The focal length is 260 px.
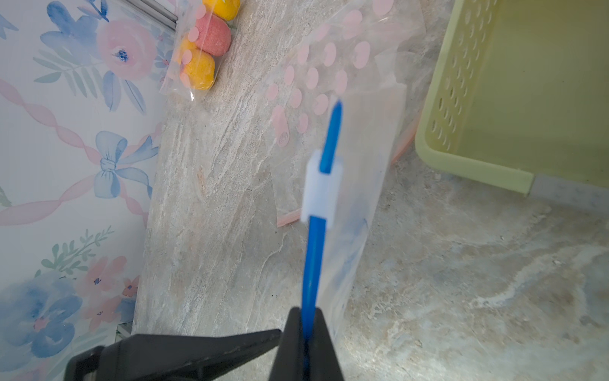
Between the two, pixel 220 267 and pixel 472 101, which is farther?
pixel 220 267

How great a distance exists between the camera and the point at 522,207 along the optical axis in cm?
20.1

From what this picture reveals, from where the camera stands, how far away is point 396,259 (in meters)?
0.254

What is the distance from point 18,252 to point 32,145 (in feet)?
0.613

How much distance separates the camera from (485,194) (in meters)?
0.216

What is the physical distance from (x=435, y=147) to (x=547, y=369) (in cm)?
16.6

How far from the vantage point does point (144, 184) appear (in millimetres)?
650

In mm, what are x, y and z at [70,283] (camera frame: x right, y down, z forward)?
(-483, 178, 544)

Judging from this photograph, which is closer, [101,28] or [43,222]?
[43,222]

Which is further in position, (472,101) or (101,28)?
(101,28)

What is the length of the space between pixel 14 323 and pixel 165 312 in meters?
0.269

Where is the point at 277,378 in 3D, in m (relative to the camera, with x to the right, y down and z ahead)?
(-0.007, 0.043, 0.066)

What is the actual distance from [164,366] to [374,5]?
367 mm

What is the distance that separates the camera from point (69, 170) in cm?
53.8

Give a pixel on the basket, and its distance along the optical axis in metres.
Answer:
(468, 67), 0.201 metres

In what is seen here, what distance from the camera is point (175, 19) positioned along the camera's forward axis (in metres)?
0.684

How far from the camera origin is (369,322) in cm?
26.4

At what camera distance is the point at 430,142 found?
17.8 cm
